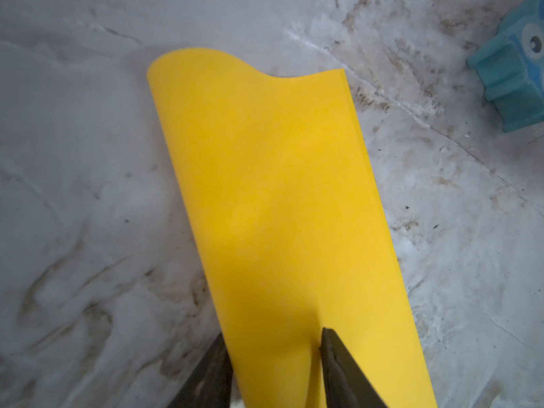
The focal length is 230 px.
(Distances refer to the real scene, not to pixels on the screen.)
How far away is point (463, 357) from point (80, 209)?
196 mm

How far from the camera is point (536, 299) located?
134mm

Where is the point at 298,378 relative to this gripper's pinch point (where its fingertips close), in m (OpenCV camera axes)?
(0.010, 0.014, 0.002)

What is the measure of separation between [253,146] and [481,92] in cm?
13.8

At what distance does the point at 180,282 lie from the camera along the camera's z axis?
9.3cm

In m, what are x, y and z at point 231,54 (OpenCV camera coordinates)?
(-0.018, -0.060, 0.103)

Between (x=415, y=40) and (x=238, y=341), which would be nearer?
(x=238, y=341)

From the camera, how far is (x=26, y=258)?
83mm

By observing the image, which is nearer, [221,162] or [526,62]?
[221,162]

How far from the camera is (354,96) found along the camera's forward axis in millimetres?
115

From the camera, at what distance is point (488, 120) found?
133mm

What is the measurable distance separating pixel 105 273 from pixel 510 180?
0.701 ft

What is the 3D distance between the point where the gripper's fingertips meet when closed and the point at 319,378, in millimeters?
25

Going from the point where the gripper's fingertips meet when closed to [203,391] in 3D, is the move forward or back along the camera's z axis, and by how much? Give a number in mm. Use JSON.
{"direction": "back", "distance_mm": 28}

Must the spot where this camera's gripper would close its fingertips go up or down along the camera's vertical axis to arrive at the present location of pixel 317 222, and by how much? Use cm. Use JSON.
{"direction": "up", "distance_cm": 4.7}

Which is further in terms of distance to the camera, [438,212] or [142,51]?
[438,212]

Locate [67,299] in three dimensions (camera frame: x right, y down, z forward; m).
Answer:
(-0.076, 0.033, 0.084)

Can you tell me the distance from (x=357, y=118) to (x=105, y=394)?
5.95 inches

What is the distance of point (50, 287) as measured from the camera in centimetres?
8.4

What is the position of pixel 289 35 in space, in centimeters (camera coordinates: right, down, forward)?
(0.8, -7.3, 10.9)

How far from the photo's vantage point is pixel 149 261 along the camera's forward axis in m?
0.091

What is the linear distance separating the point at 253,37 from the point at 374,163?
79mm

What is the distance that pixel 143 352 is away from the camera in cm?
8.8

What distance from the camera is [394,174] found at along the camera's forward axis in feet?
0.385

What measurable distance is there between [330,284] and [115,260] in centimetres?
8.8
